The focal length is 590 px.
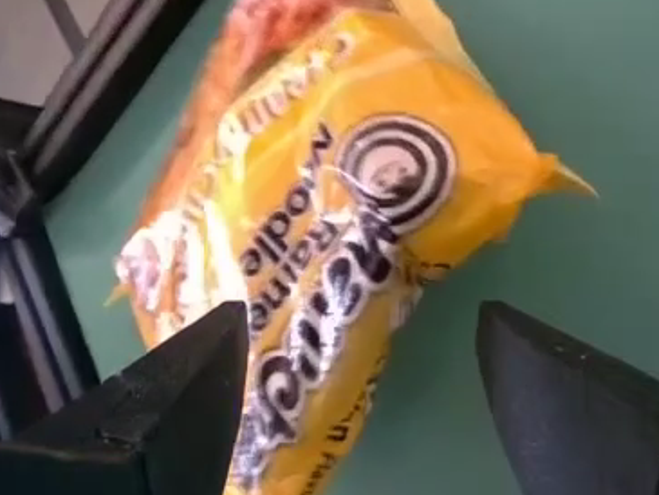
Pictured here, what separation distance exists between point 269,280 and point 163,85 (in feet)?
0.418

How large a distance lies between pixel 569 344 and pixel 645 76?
0.080 metres

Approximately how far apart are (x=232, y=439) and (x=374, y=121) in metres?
0.063

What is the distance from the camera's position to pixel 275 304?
127mm

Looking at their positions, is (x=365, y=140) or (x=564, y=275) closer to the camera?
(x=365, y=140)

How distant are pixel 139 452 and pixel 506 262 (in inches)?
4.50

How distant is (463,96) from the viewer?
111 mm

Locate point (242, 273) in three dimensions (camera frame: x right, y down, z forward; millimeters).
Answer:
(-20, 6, 133)

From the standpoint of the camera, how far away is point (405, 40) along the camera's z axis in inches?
4.65

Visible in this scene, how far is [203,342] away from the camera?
86mm

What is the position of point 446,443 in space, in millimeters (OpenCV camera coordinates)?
(32, 53, 161)

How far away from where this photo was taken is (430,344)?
0.163m

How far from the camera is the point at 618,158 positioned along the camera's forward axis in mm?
138

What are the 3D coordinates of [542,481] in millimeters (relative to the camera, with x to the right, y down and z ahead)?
(30, 33, 85)

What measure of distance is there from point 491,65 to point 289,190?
6.8 centimetres

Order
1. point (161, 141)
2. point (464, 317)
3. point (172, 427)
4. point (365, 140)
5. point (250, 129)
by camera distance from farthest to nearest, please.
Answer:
point (161, 141) → point (464, 317) → point (250, 129) → point (365, 140) → point (172, 427)

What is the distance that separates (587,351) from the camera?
8.5cm

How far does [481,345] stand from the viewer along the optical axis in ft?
0.353

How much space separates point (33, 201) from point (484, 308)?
0.679ft

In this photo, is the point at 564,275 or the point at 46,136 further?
the point at 46,136

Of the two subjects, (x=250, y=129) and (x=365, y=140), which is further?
(x=250, y=129)

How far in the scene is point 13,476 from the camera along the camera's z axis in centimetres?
3.8

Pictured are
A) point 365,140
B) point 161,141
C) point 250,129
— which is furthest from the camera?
point 161,141
